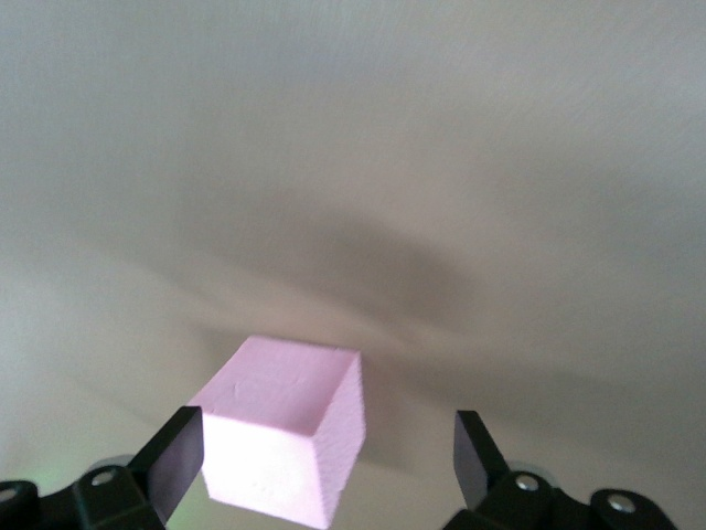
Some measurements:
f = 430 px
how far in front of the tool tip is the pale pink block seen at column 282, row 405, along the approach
about 2.5 cm

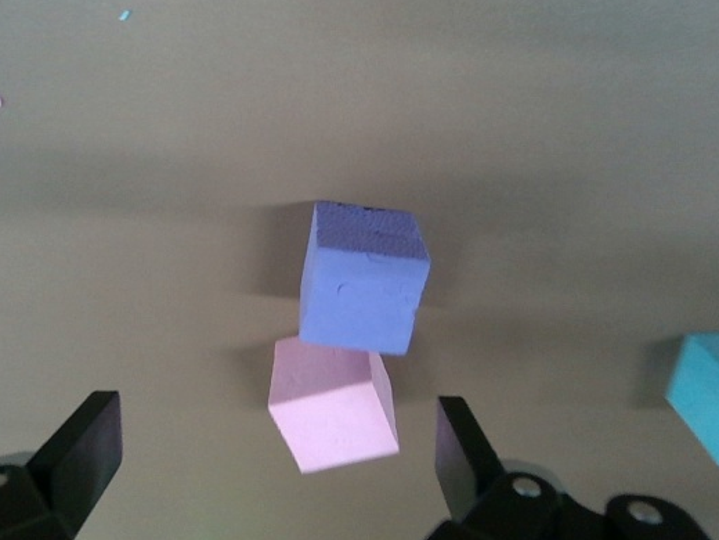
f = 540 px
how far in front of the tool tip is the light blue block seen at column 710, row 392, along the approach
about 16.9 cm

